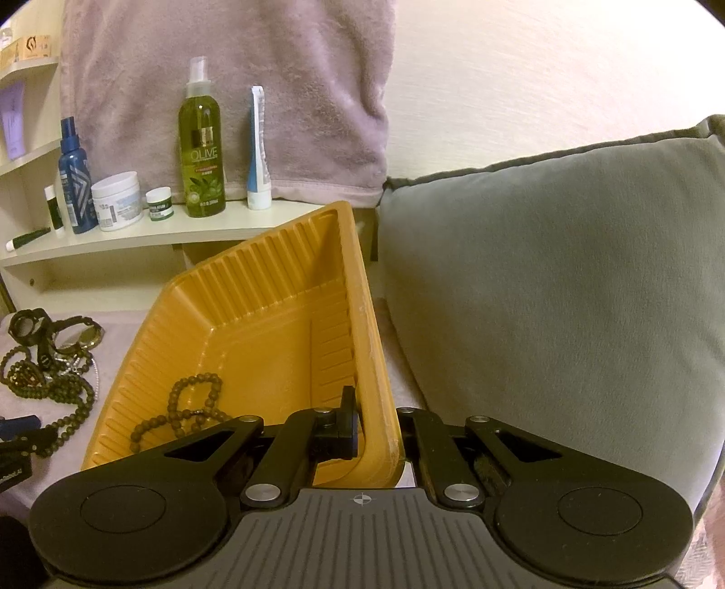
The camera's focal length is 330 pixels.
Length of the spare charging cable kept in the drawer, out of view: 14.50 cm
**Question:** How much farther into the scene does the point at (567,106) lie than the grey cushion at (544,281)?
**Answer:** About 17.9 cm.

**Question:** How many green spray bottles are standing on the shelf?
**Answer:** There is one green spray bottle.

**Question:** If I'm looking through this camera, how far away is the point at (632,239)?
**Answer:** Somewhere near 13.9 cm.

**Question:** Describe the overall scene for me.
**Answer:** A black gripper is in the foreground at an angled yellow-orange plastic tub with a string of beads inside. Behind it is a pale shelf holding toiletries, with a mauve cloth hanging above. A big grey cushion fills the right side, and more beads and a watch lie on the left.

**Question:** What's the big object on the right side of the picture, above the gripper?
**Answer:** It's a grey cushion with dark edging.

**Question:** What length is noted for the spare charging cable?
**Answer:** 14.50 cm

